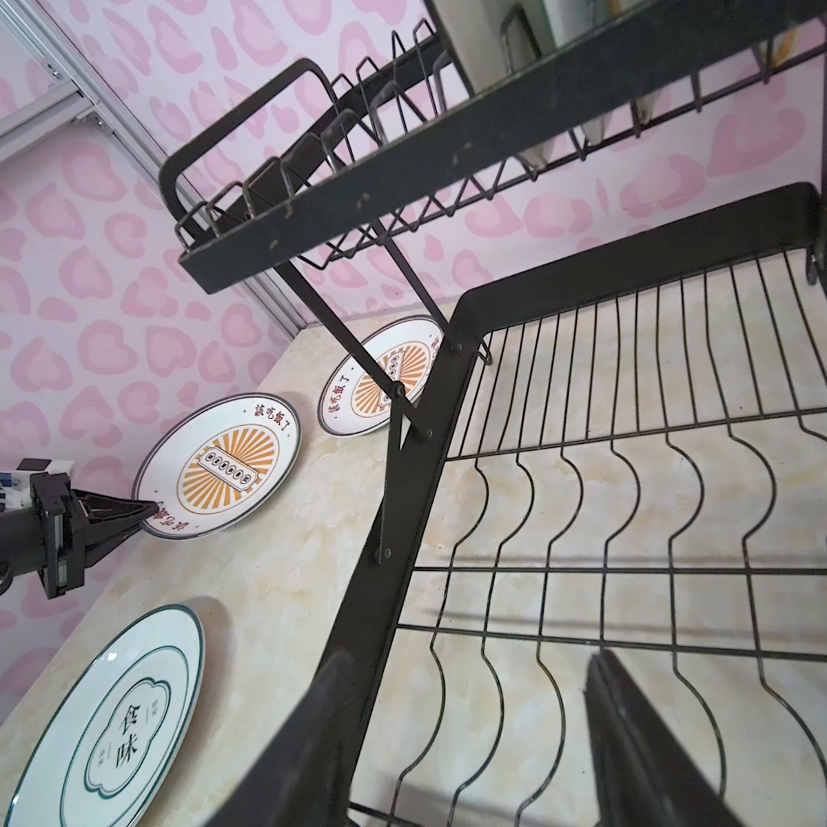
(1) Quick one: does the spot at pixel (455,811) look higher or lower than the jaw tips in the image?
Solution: lower
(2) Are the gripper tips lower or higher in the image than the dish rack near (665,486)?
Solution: lower
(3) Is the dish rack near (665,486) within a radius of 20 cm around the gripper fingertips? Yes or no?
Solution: no
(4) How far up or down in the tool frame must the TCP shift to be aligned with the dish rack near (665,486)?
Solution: down: 8.2 cm
